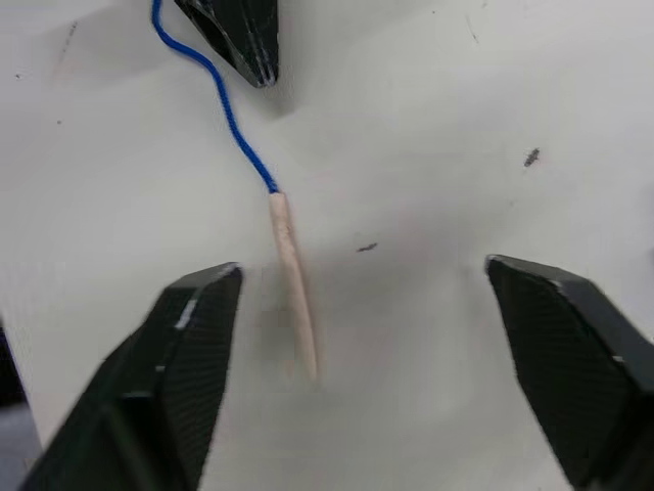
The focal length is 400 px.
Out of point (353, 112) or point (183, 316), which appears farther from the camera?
point (353, 112)

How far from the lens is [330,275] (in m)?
0.115

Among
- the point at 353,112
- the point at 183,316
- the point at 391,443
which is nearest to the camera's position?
the point at 183,316

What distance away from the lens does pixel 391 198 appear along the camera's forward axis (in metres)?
0.120

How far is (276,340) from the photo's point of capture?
0.359 feet

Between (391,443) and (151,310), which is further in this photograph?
(391,443)

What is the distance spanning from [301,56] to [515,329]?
0.102 m

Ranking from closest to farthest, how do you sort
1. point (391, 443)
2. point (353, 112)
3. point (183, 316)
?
point (183, 316) < point (391, 443) < point (353, 112)

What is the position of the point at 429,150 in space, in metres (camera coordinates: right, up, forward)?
(0.032, 0.028, 0.123)

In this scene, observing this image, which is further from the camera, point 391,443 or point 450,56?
point 450,56

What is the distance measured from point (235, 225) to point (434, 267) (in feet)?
0.193

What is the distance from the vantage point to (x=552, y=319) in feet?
0.240

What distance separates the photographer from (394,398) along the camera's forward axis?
0.352ft

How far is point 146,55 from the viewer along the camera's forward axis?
0.422ft

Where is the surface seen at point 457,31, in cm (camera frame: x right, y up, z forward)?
(4.4, 7.1, 13.4)

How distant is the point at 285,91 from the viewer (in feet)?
0.414

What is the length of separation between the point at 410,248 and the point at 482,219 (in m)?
0.024

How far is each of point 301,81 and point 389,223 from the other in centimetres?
5.4

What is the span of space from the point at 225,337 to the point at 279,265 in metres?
0.033

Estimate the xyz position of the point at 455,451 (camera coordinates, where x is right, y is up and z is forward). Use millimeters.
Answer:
(33, -53, 101)

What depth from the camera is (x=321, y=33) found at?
131 millimetres

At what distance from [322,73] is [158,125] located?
0.177 ft

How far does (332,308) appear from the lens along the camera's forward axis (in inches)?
4.44
